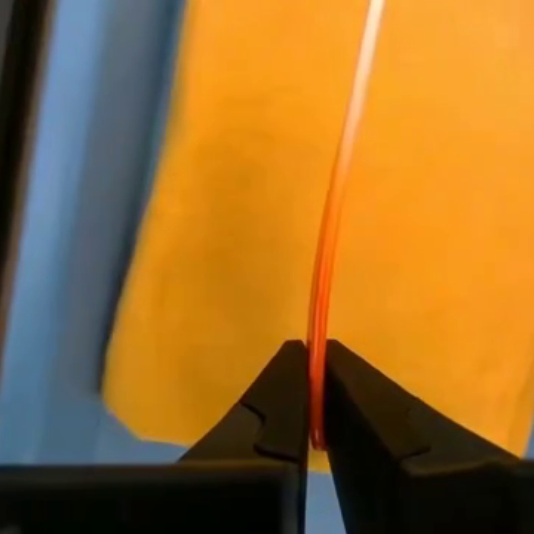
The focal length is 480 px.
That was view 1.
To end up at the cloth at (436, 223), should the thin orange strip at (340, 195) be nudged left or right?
right
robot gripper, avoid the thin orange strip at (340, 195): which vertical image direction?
down
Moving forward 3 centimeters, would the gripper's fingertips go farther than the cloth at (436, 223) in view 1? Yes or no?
yes
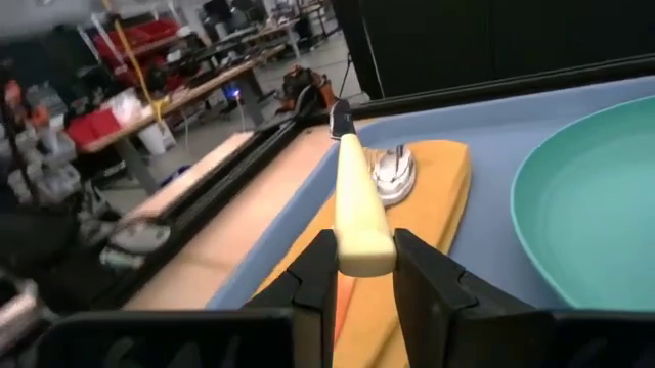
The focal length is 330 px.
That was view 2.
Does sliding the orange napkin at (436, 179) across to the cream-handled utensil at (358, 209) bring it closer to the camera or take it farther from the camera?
closer
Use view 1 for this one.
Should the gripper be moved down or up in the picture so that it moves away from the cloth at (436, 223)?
down
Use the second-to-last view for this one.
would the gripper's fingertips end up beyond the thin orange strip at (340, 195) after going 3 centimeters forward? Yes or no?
yes
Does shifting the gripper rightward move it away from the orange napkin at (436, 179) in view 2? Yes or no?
no
